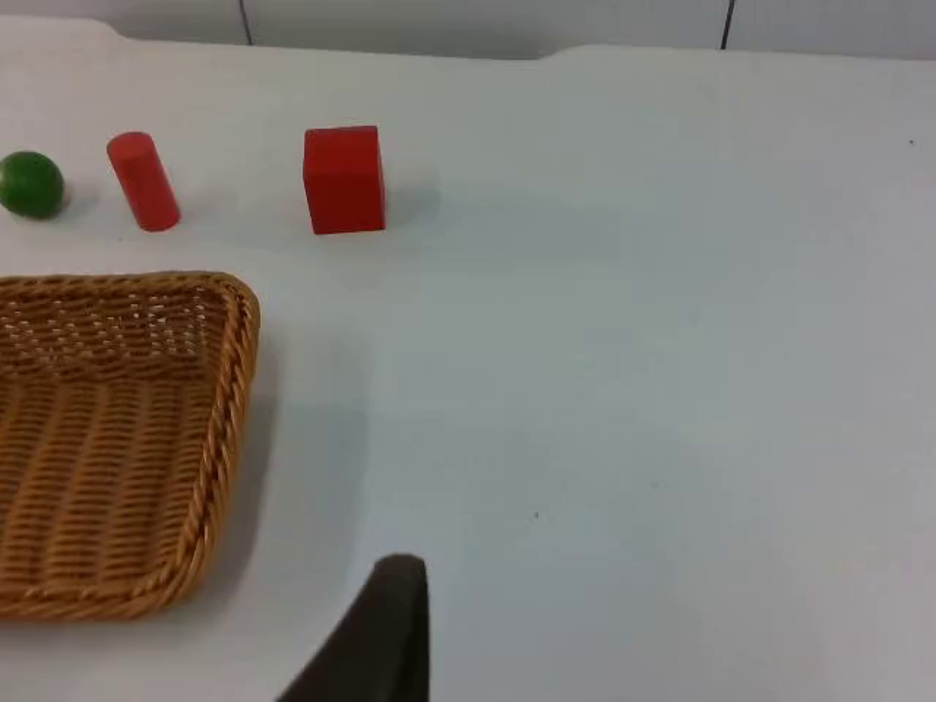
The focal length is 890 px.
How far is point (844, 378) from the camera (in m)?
0.49
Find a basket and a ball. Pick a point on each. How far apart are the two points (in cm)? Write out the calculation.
Basket: at (227, 397), depth ≈ 42.0 cm
Ball: at (29, 185), depth ≈ 58.1 cm
Offset across the image ≈ 21.5 cm
Depth offset = 58.1 − 42.0 = 16.1 cm
Total distance = √(offset across the image² + depth offset²) = √(21.5² + 16.1²) = 26.9 cm
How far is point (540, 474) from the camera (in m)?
0.46
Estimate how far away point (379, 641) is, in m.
0.09
